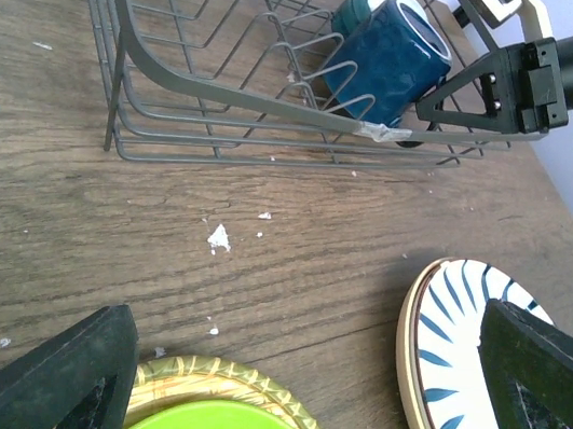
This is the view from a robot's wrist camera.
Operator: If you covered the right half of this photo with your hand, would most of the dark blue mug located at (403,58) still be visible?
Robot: no
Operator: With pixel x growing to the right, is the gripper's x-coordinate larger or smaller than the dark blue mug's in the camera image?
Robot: smaller
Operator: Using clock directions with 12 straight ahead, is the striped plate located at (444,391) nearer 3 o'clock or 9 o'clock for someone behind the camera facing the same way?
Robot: 3 o'clock
